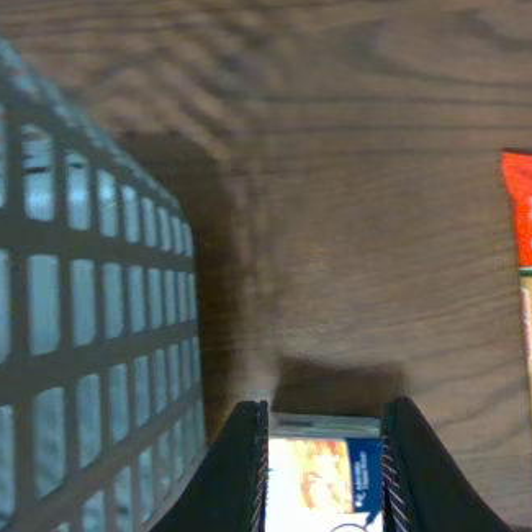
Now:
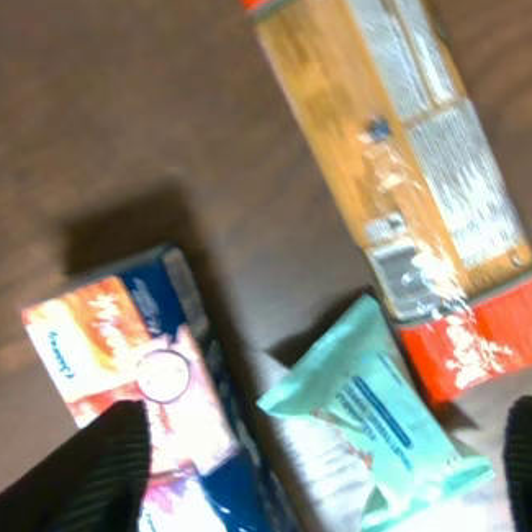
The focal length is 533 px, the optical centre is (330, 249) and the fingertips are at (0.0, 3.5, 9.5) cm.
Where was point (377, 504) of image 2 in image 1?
out of view
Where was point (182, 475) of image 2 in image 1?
out of view
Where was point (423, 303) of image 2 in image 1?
out of view
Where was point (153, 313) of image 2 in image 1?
[364, 489]
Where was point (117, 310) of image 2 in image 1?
[335, 472]
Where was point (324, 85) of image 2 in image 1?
out of view
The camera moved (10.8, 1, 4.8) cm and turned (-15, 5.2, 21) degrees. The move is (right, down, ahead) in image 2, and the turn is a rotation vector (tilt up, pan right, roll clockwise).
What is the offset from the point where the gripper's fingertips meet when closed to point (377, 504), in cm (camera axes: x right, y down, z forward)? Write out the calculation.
Same point in image 1: out of view, so can't triangulate
Depth by eye ≈ 30.0 cm
Right of the camera ≈ 2.6 cm
Down from the camera ≈ 14.5 cm
From the fingertips = (right, down, depth) − fingertips = (2.6, 14.5, 30.0) − (0.0, 3.5, 9.5) = (2.6, 11.0, 20.5) cm
Between the fingers? no
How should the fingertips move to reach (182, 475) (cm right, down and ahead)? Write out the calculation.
Same point in image 1: out of view, so can't triangulate
Depth by eye ≈ 27.0 cm
Right of the camera = (x − centre x) × depth ÷ focal length = (182 − 330) × 27.0 ÷ 533 = -7.5 cm
Down from the camera = (y − centre y) × depth ÷ focal length = (475 − 249) × 27.0 ÷ 533 = 11.4 cm
From the fingertips = (right, down, depth) − fingertips = (-7.5, 11.4, 27.0) − (0.0, 3.5, 9.5) = (-7.5, 7.9, 17.5) cm
Between the fingers? no
